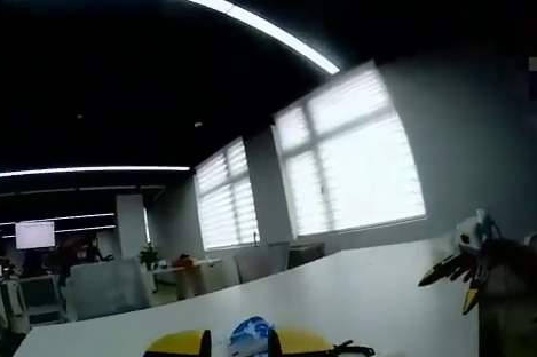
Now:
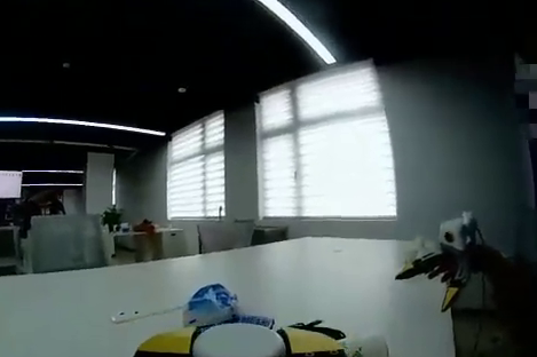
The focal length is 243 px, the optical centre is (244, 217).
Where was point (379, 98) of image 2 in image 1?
[388, 98]
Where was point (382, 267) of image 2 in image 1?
[412, 273]
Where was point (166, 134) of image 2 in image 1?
[190, 168]
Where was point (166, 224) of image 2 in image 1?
[203, 256]
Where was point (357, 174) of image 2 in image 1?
[382, 179]
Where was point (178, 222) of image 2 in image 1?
[214, 253]
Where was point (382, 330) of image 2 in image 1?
[407, 341]
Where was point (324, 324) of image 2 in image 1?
[355, 343]
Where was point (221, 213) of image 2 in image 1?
[256, 238]
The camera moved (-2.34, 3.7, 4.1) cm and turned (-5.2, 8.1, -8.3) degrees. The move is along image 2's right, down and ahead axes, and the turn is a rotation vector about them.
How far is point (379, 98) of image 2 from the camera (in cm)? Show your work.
In image 1: (388, 98)
Lens distortion: too large to triangulate
Depth by eye ≈ 205.0 cm
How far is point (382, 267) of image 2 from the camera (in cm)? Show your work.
In image 1: (412, 273)
Lens distortion: too large to triangulate
Depth by eye ≈ 83.4 cm
